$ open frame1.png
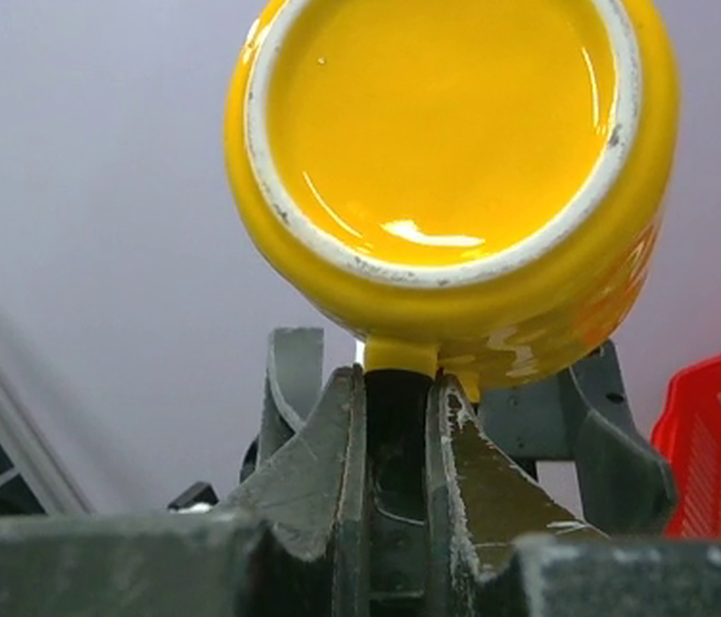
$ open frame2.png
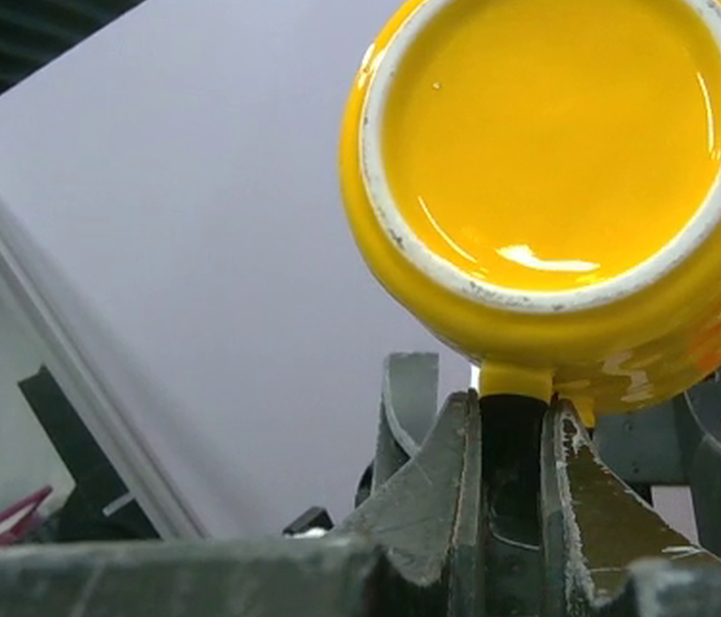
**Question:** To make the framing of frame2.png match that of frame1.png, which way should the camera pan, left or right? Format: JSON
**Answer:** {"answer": "right"}

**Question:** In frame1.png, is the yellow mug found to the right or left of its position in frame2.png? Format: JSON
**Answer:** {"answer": "left"}

